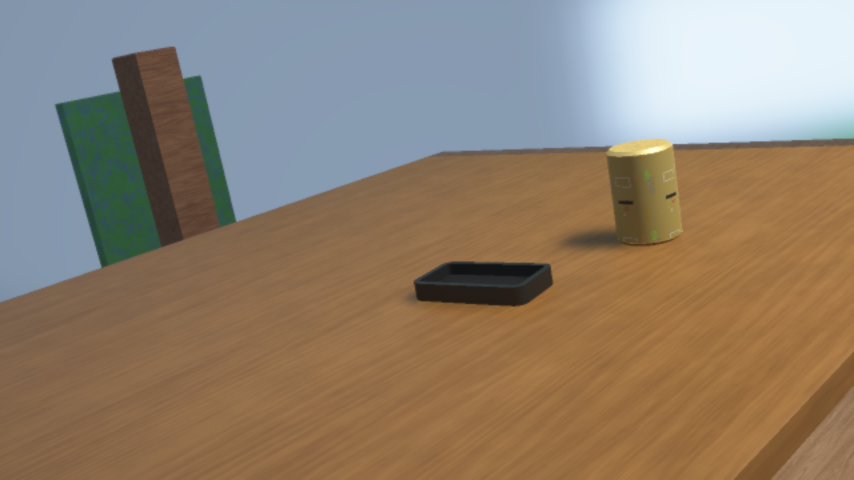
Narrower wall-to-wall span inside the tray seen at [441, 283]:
6 centimeters
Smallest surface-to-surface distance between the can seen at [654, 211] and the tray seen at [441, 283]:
13 centimeters
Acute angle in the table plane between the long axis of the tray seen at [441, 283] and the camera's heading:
52°
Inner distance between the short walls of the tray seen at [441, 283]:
13 centimeters
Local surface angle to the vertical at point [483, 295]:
0°
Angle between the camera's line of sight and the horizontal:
14°
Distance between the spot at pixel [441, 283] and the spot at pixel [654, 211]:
26 centimeters
